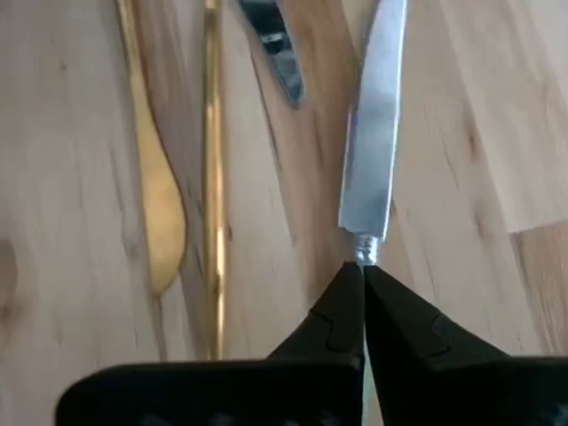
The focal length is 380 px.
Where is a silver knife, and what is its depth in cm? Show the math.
Location: (374, 130)
Edges: (348, 129), (396, 134)
Size in pixels = sqrt((396 - 348)**2 + (134 - 129)**2) = 48 px
Physical size ~ 1.9 cm
Depth = focal length * physical size / size in pixels = 380 * 1.9 / 48 = 15.0 cm
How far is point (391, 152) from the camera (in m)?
0.152
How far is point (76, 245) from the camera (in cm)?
14.2
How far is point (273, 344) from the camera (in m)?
0.144
